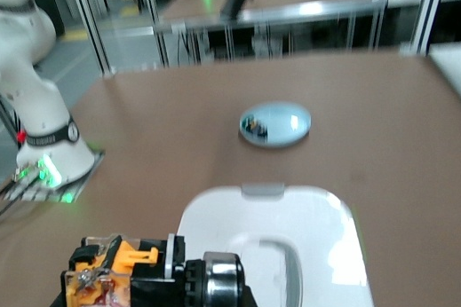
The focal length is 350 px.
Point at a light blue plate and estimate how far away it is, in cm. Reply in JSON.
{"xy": [276, 125], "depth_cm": 90.9}
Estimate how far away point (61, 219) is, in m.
0.785
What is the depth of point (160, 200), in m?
0.780
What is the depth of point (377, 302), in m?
0.519
